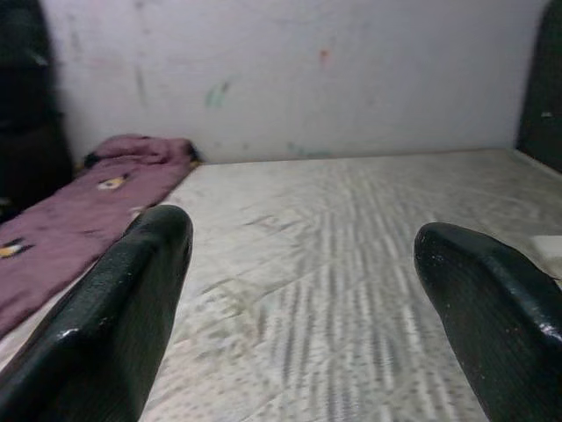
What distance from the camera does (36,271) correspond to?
2.721 feet

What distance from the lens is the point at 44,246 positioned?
934 millimetres

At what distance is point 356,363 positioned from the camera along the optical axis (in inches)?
21.38

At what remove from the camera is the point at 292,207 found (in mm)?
1058

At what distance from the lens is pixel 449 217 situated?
925 mm

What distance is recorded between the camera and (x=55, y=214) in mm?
1112

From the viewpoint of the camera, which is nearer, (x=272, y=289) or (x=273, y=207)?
(x=272, y=289)

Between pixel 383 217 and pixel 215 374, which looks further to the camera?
pixel 383 217

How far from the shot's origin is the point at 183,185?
131.4 cm

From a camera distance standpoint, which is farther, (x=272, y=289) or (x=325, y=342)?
(x=272, y=289)

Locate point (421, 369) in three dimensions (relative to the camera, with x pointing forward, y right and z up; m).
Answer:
(0.522, 0.205, -0.235)

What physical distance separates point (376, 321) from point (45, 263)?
0.777m

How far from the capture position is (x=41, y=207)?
3.854 ft

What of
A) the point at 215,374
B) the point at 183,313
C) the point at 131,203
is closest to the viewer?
the point at 215,374

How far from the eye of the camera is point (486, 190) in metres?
1.051

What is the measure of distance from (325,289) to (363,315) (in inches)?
3.84

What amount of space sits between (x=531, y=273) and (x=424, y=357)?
0.546m

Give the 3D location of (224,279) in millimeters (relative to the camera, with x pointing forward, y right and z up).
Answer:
(767, -124, -149)

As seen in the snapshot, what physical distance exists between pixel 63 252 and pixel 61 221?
0.697ft

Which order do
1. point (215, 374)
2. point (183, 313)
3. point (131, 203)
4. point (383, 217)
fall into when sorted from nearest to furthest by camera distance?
point (215, 374), point (183, 313), point (383, 217), point (131, 203)

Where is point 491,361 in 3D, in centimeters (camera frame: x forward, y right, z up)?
(7.1, 4.2, -3.0)

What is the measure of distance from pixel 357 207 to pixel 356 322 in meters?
0.452

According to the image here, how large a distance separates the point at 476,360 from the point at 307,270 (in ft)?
2.300
